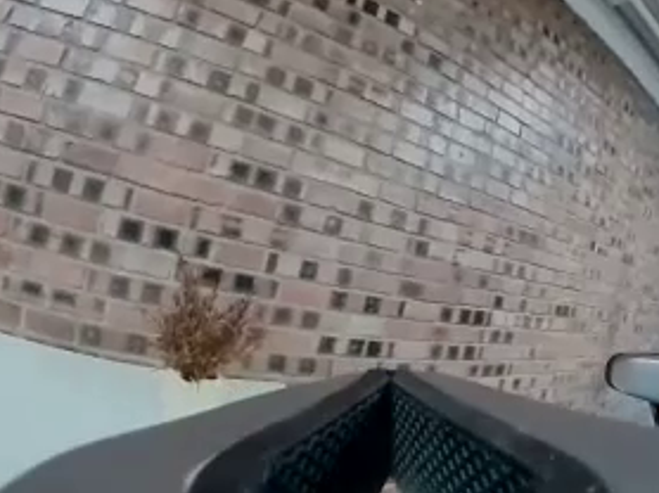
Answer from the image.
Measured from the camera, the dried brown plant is 21.3 in away.
